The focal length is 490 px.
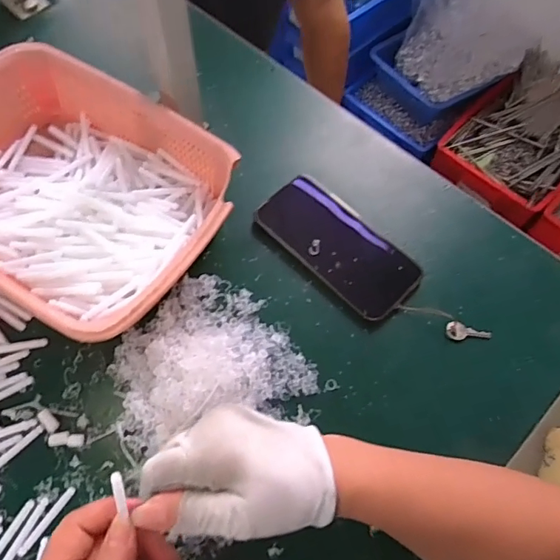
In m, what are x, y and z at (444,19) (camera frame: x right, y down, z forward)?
(0.395, -0.629, 1.235)

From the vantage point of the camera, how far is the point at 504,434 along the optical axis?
0.405m

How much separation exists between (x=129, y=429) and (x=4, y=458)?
105mm

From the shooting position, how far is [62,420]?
40.4cm

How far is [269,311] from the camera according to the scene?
45.0 centimetres

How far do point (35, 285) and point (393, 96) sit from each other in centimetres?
117.3

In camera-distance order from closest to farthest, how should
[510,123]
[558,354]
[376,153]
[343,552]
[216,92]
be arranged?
[343,552] < [558,354] < [376,153] < [216,92] < [510,123]

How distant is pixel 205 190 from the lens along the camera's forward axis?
48.2 centimetres

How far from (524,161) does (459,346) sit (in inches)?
37.06

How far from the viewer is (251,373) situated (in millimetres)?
413

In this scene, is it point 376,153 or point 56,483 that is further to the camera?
point 376,153

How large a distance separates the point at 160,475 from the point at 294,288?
0.229 metres

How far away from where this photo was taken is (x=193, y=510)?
26.9 centimetres

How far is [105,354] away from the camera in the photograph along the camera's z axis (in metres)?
0.430

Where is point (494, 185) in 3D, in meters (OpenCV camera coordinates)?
(0.505, -0.222, 1.197)

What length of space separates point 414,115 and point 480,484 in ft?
3.716

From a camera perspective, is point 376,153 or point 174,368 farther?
point 376,153

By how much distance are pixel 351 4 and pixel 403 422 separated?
112.0cm

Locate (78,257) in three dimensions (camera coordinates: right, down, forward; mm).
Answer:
(-178, -19, 424)

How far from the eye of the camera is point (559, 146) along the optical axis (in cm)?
121.4

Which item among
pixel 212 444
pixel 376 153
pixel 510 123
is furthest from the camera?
pixel 510 123

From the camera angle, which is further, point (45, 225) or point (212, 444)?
point (45, 225)

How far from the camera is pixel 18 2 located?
60.3cm
